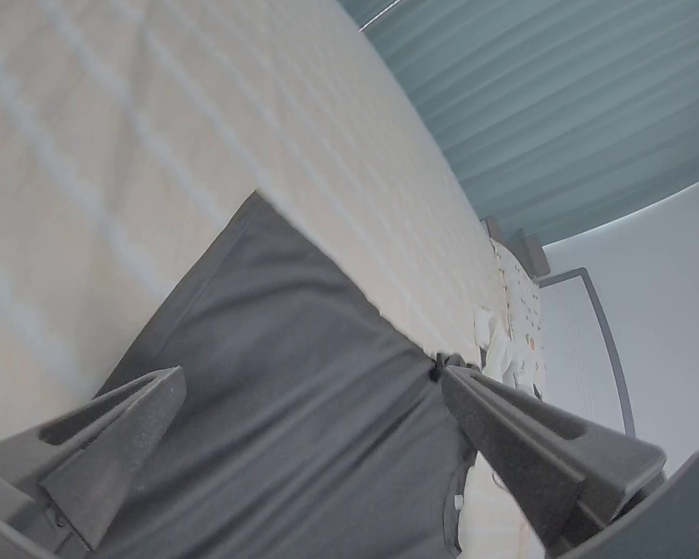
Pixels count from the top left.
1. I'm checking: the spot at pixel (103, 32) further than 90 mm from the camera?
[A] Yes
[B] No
[A]
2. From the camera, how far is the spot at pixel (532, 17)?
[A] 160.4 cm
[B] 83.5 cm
[B]
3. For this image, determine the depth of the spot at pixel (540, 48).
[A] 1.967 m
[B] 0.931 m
[B]
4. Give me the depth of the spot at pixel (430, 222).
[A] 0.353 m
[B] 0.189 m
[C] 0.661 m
[C]
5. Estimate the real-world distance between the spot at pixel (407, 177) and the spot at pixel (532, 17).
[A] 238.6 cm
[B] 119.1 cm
[B]
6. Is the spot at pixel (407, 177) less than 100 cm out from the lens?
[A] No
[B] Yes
[B]
